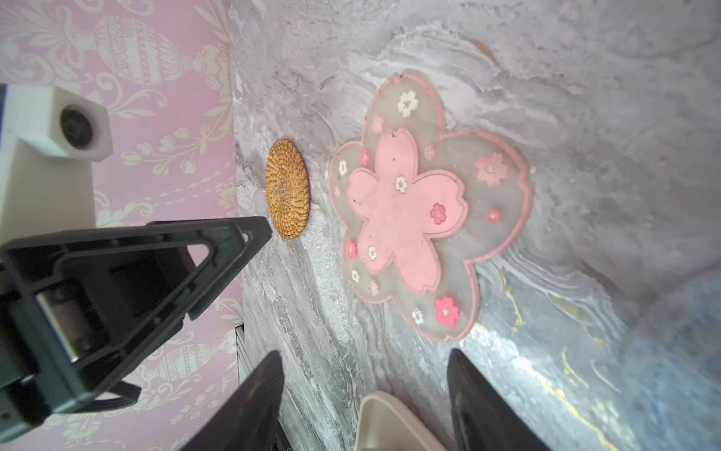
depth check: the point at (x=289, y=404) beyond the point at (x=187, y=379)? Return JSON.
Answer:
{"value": false}
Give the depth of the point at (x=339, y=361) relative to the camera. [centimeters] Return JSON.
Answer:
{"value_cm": 26}
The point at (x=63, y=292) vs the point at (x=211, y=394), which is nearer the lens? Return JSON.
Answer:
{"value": "point at (x=63, y=292)"}
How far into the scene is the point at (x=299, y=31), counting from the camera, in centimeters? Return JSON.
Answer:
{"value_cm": 24}
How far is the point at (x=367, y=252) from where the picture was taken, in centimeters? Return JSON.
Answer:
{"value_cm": 20}
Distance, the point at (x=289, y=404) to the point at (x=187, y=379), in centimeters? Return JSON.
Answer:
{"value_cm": 35}
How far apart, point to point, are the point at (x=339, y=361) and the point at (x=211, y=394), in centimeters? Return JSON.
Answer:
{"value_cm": 58}
